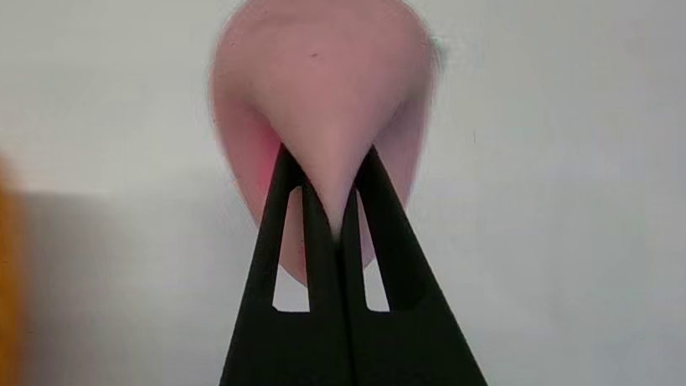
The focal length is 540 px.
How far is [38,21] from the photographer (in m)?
0.273

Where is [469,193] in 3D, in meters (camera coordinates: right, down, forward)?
(0.066, 0.000, 0.300)

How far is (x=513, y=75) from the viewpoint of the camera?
0.319 metres

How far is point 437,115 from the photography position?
30.5cm

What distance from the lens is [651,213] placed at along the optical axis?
0.317 m

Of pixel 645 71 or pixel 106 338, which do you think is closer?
pixel 106 338

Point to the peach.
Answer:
[319,78]

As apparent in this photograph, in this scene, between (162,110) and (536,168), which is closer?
(162,110)

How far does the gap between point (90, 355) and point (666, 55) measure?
14.16 inches

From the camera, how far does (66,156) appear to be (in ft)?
0.861

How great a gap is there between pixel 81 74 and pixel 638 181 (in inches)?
12.20

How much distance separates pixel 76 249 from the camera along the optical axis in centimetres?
25.5

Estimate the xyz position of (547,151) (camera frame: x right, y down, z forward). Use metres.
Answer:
(0.110, -0.024, 0.314)

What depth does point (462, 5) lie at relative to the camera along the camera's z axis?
323 mm

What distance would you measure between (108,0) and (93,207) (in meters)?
0.118

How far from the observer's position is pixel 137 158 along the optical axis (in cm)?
26.9

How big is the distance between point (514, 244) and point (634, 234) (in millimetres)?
67

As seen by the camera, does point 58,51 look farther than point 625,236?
No
